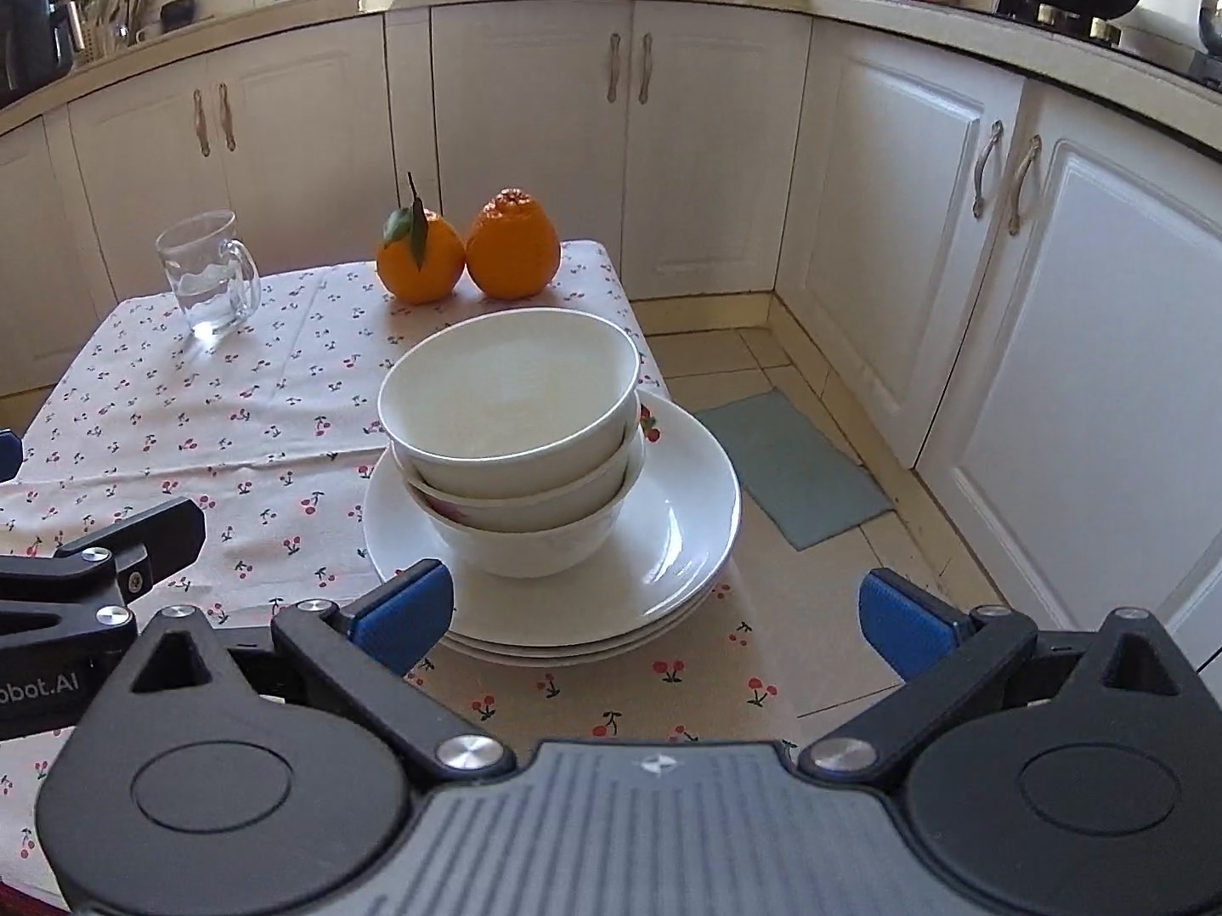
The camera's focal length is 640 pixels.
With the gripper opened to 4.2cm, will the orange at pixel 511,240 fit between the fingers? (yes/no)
no
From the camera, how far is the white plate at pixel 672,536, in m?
Roughly 0.316m from the viewpoint.
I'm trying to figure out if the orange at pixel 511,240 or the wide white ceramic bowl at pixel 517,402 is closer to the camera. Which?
The wide white ceramic bowl.
